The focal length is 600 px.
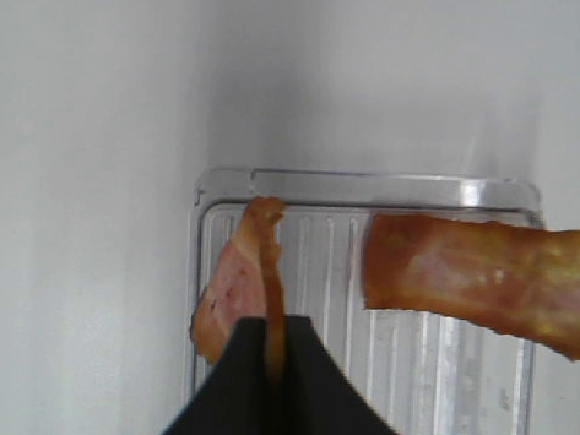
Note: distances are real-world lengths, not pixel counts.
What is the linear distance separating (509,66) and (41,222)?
217mm

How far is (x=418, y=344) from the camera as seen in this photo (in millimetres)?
286

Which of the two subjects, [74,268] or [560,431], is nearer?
[74,268]

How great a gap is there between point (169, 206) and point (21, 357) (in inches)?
3.45

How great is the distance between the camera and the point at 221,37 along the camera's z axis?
253mm

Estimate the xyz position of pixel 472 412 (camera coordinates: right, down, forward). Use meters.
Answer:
(0.087, 0.092, 0.295)

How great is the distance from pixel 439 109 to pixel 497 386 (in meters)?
0.135

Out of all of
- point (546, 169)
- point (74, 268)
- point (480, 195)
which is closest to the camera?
point (480, 195)

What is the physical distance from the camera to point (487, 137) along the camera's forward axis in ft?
0.925

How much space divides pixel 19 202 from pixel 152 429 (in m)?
0.113

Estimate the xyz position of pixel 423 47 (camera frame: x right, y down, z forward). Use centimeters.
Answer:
(5.9, -7.6, 27.1)

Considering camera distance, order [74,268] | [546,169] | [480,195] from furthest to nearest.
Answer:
[546,169]
[74,268]
[480,195]

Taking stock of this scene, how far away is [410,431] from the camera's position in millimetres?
289

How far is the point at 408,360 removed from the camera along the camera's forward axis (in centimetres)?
28.6

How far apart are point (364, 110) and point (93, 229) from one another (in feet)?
0.421

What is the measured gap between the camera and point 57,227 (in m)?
0.250

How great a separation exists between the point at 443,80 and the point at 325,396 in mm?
216

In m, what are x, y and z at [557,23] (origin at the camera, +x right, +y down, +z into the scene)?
(0.122, -0.089, 0.281)

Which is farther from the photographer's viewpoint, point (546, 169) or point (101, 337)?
point (546, 169)

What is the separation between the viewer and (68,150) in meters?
0.247

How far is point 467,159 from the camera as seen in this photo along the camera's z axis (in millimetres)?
281

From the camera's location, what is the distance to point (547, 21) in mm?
280

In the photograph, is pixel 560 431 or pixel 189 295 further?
pixel 560 431
